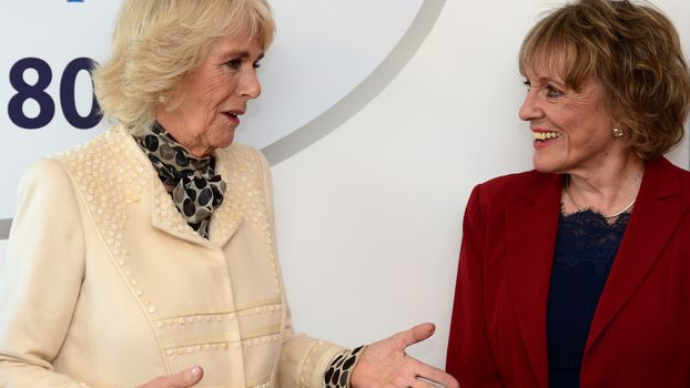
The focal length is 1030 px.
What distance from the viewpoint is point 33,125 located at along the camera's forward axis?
2.69m

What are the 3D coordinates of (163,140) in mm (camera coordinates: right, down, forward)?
(-395, -117, 2247)

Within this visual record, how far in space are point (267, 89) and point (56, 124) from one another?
0.56 m

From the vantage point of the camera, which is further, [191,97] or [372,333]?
[372,333]

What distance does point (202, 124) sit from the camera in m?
2.25

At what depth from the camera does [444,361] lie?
285 cm

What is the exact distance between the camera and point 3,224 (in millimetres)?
2671

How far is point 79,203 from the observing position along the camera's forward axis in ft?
6.93

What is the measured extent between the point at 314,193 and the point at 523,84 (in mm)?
641

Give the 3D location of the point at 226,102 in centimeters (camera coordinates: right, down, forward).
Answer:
(-26, -20, 229)

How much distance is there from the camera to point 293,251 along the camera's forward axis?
9.13ft

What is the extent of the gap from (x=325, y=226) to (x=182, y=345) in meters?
0.72

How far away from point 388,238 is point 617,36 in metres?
0.82

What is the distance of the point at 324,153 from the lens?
2767 millimetres

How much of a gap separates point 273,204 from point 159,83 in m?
0.52

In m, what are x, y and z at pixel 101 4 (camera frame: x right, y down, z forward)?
(-0.63, -0.49, 2.69)

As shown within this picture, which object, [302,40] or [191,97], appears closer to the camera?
[191,97]

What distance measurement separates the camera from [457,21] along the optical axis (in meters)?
2.76

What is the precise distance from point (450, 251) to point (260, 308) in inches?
27.6

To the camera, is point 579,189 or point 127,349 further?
point 579,189

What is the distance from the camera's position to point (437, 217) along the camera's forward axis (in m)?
2.80
